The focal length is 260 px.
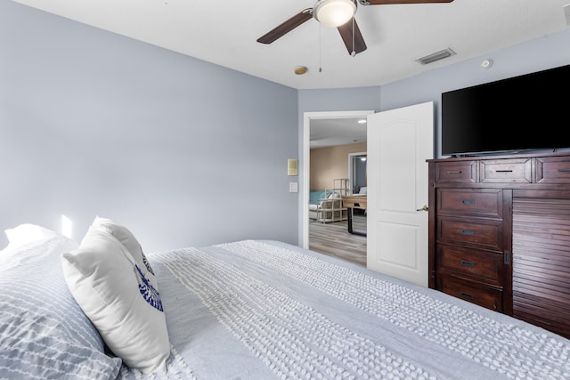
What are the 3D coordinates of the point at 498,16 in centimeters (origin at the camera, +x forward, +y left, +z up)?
(192, -157, 128)

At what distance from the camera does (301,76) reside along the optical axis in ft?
9.84

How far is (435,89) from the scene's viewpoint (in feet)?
9.49

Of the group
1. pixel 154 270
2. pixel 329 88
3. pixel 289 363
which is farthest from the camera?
pixel 329 88

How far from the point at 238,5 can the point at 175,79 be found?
100 cm

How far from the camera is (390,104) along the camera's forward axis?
10.8ft

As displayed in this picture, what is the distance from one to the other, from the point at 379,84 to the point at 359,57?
0.90m

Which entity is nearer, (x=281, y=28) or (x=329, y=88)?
(x=281, y=28)

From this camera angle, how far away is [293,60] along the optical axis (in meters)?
2.60

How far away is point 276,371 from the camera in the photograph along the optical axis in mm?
682

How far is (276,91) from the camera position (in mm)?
3215

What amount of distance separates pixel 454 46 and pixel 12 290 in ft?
10.5

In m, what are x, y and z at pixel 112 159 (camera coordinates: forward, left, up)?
(2.13, 1.41, 0.25)

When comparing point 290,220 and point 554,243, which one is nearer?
point 554,243

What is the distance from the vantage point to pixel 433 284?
7.61 feet

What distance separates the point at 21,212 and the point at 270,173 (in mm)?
2159

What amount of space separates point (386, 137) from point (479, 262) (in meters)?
1.65

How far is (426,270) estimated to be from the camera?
2.75 metres

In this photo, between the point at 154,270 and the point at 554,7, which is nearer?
the point at 154,270

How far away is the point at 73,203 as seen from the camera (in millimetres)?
1977

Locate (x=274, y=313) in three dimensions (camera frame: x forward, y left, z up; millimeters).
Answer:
(980, 38, -465)

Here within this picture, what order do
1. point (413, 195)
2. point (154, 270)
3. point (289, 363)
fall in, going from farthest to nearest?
point (413, 195) → point (154, 270) → point (289, 363)

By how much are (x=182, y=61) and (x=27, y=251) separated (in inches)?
82.9
